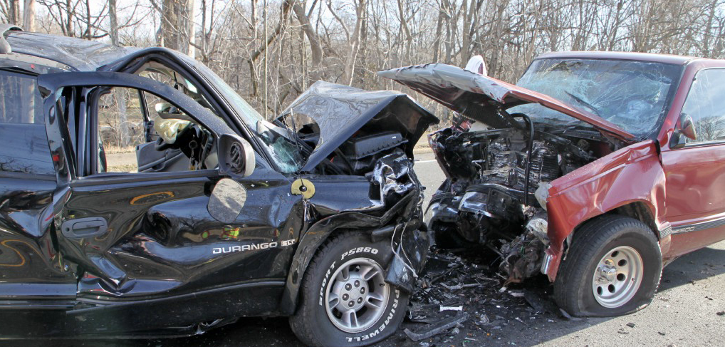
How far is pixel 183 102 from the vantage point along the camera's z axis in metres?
2.62

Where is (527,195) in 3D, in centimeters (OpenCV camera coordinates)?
(136, 18, 383)

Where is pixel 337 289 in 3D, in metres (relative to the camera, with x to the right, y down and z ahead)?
(-0.16, 0.75, 2.99)

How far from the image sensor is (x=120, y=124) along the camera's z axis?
12477 mm

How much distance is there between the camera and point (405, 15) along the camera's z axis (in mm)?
19734

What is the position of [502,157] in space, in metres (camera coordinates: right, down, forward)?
(1.30, -0.15, 4.31)

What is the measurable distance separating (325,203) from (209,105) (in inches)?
37.7

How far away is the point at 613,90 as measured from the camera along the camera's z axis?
13.6 ft

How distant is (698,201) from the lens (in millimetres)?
3867

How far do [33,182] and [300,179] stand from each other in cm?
138

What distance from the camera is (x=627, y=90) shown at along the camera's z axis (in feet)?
13.4

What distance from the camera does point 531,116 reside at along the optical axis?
14.1 feet

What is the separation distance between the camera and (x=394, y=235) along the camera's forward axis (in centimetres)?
316

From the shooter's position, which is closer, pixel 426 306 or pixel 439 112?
pixel 426 306

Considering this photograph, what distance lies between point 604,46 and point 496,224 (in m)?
19.3

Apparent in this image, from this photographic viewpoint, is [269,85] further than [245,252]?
Yes

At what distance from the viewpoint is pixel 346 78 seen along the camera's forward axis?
1481 centimetres

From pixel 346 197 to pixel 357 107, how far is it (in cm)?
70

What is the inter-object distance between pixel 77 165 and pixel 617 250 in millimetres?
3684

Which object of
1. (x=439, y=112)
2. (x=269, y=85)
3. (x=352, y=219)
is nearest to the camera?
(x=352, y=219)

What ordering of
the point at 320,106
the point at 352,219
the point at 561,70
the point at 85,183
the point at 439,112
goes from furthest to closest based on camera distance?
1. the point at 439,112
2. the point at 561,70
3. the point at 320,106
4. the point at 352,219
5. the point at 85,183

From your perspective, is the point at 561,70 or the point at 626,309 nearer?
the point at 626,309

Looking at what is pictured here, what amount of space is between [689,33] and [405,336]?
24971mm
